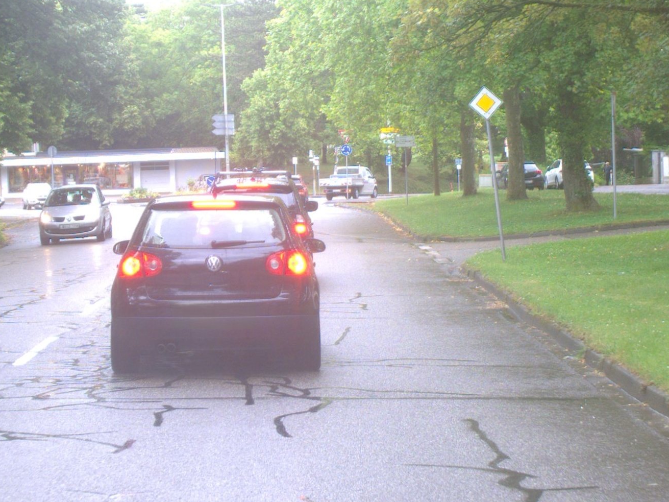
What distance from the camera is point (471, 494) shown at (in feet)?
28.7

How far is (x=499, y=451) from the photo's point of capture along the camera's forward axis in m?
10.2

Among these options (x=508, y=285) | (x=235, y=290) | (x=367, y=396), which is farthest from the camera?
(x=508, y=285)

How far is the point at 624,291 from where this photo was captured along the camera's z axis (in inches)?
851

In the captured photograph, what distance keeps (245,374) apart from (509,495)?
5941 millimetres

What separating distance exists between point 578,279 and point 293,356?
1027 centimetres

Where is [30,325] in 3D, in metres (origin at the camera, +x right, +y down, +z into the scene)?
(-3.42, 0.82, 19.59)

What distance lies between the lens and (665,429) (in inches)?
439

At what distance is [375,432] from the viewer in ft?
35.7

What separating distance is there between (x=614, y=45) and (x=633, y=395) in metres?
27.9

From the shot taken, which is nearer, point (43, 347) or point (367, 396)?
point (367, 396)

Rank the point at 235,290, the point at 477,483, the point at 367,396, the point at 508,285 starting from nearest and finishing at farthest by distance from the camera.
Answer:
the point at 477,483
the point at 367,396
the point at 235,290
the point at 508,285

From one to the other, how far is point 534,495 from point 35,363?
7.41 meters

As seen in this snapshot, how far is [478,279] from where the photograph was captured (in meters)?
27.5

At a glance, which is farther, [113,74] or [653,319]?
[113,74]

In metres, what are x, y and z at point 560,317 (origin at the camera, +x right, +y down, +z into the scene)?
(2.38, 0.70, 18.51)

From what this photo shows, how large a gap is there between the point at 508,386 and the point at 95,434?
153 inches

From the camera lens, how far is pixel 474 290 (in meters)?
24.7

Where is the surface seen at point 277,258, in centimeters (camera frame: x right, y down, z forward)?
(-45, 6, 1375)

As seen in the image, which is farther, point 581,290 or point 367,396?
point 581,290

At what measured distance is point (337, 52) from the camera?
62.5 meters

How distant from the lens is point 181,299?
1359 cm

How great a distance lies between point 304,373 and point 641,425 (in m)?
3.69
